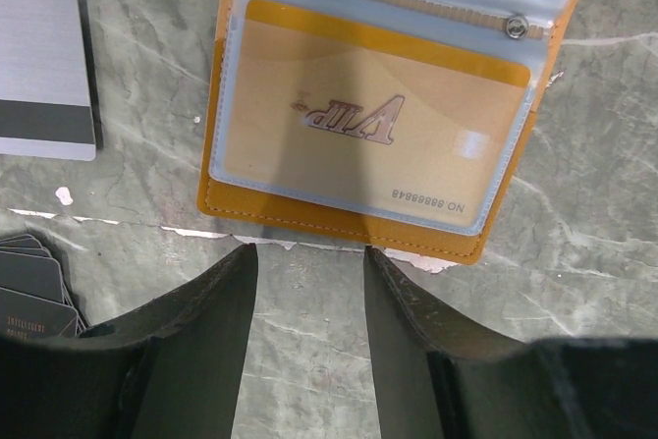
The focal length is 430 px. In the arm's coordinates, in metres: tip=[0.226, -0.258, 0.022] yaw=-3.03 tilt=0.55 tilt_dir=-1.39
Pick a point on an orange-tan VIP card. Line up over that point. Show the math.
Orange-tan VIP card: pixel (374, 130)
Where the gripper would land: (312, 241)
Error right in the image ≈ 0.021 m
Error up in the image ≈ 0.045 m
Image right, in the arm's axes = (cos(yaw), sin(yaw)) = (cos(-3.03), sin(-3.03)) = (-0.994, -0.111)
Image up, in the arm's axes = (-sin(yaw), cos(yaw)) = (0.111, -0.994)
Move = error right * image right + error up * image up = 0.021 * (-0.994, -0.111) + 0.045 * (0.111, -0.994) = (-0.016, -0.047) m
Target = tip + move = (0.226, -0.258) + (-0.016, -0.047) = (0.210, -0.305) m
Length of the move = sqrt((-0.016)^2 + (-0.047)^2) = 0.050 m
Already lined up (within 0.02 m)? 0.050 >= 0.02, so no
